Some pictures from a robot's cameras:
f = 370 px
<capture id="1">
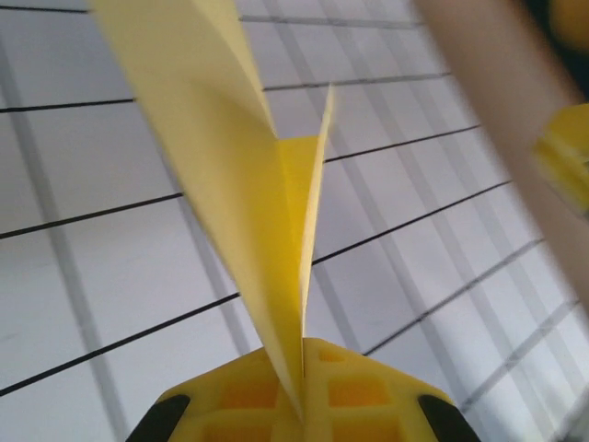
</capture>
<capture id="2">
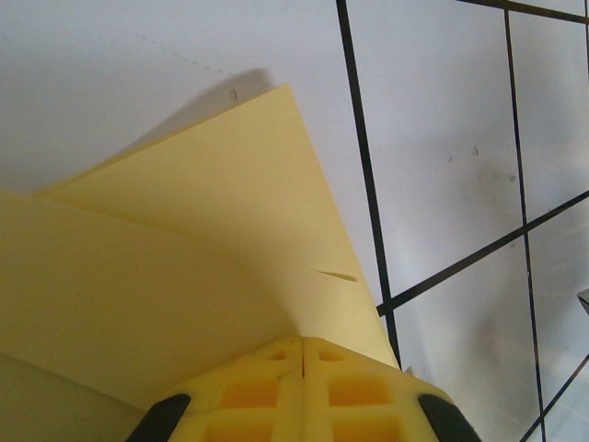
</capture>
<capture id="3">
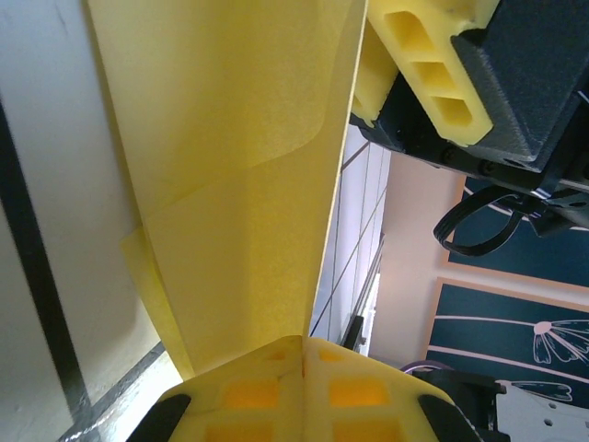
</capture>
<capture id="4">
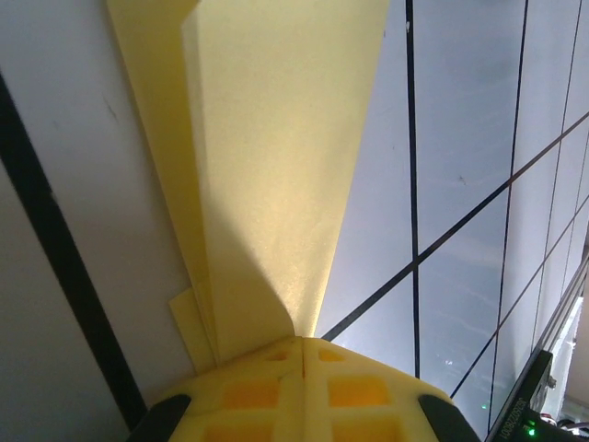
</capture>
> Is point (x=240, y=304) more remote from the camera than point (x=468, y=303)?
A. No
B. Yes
A
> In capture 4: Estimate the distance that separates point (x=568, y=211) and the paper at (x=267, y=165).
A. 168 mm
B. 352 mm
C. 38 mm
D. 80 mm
B
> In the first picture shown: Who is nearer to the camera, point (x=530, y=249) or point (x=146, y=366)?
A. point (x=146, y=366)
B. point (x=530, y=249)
A
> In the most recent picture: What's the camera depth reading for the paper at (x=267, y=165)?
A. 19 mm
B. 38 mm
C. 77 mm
C
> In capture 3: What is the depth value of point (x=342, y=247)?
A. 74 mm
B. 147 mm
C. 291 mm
C
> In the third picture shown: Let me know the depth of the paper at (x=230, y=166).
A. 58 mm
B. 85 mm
B
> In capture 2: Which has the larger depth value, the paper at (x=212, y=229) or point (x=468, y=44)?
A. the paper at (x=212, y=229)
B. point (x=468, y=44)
B
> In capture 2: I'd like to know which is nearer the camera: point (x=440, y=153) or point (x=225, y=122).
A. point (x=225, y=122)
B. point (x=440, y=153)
A
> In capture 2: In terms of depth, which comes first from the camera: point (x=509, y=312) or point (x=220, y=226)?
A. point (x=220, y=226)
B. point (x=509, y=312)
A
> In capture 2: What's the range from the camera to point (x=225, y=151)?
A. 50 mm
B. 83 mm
B
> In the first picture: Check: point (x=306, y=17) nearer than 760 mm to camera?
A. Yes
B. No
A
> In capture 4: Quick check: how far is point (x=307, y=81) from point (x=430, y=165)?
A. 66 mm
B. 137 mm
A
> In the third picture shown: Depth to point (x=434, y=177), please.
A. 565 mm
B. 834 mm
A
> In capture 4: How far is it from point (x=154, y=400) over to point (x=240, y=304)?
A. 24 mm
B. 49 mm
A
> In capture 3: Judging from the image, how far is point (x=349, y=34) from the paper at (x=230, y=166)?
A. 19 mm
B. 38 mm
B
